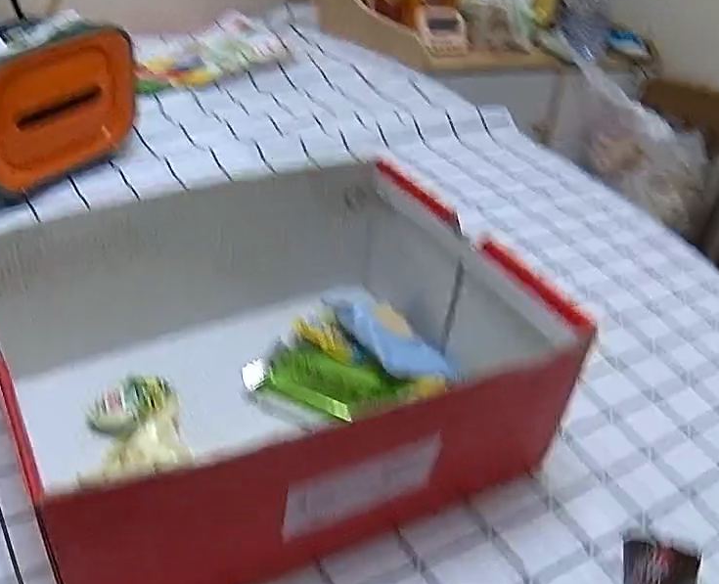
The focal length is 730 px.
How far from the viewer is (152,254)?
446 millimetres

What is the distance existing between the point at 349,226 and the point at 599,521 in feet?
0.850

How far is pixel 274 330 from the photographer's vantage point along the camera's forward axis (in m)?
0.501

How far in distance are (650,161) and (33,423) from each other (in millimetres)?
1055

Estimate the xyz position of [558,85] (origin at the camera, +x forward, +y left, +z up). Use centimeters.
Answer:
(115.8, -33.2, 35.0)

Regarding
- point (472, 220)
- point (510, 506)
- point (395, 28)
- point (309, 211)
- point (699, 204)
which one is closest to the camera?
point (510, 506)

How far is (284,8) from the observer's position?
1.141 metres

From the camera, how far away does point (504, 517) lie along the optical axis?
0.388m

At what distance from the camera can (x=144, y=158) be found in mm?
721

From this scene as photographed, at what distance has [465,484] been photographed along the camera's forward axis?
0.378 metres

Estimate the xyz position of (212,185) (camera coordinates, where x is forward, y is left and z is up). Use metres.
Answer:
(0.448, 0.089, 0.068)

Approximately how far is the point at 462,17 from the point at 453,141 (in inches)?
14.10

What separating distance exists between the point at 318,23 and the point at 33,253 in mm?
853

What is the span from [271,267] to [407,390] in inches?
5.32

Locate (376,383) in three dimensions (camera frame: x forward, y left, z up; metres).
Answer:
(0.433, -0.010, -0.054)

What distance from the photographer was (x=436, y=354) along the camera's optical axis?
46.3 centimetres

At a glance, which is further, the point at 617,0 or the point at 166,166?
the point at 617,0

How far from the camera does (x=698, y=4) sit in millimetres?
1176

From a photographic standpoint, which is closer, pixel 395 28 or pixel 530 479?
pixel 530 479

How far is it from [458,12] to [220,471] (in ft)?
3.216

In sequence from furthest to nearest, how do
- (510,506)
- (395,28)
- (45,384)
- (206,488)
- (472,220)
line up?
1. (395,28)
2. (472,220)
3. (45,384)
4. (510,506)
5. (206,488)

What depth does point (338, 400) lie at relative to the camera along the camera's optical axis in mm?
427

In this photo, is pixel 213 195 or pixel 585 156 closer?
pixel 213 195
